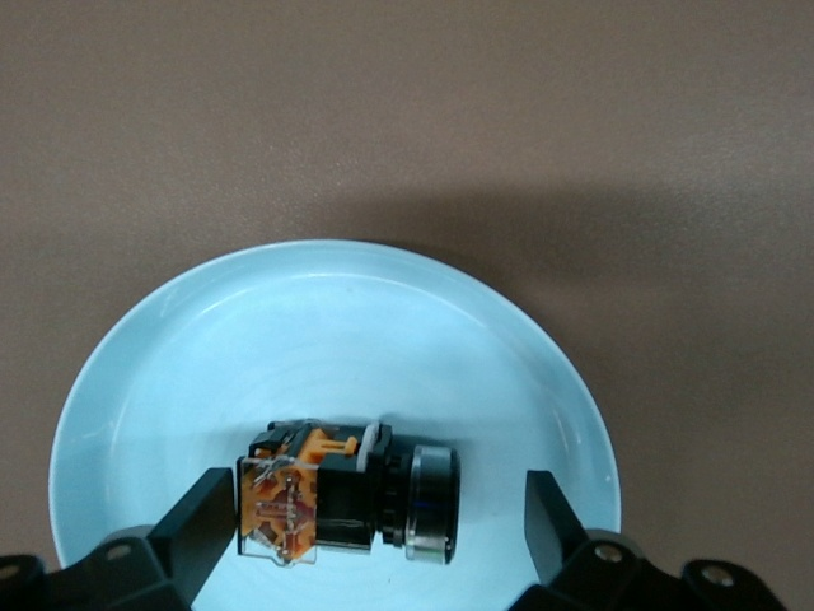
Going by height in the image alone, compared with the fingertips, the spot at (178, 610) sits lower.
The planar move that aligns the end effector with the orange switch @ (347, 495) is 0.8 cm to the left and 1.0 cm up.
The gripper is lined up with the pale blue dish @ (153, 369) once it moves 7.4 cm to the left and 4.3 cm up.
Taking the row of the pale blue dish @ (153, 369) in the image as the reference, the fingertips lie below it.
